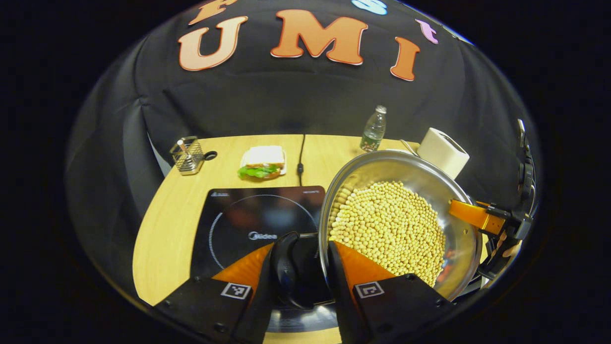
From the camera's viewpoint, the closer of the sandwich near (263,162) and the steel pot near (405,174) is the steel pot.
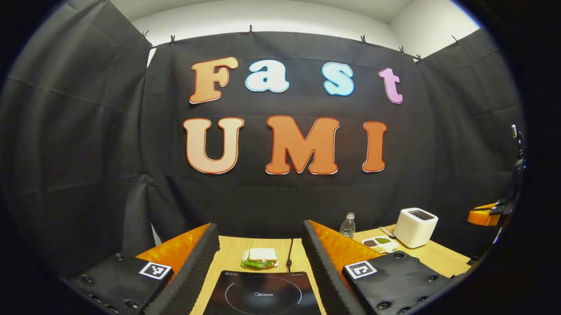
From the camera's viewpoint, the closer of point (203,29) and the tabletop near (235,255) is the tabletop near (235,255).
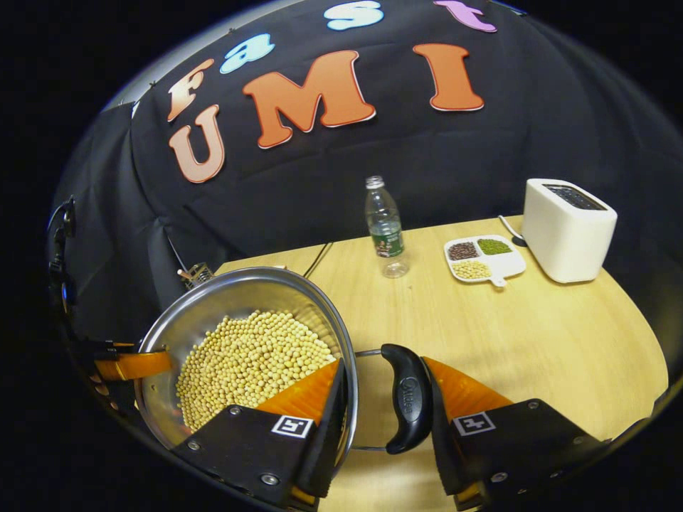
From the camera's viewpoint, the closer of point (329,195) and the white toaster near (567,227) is the white toaster near (567,227).
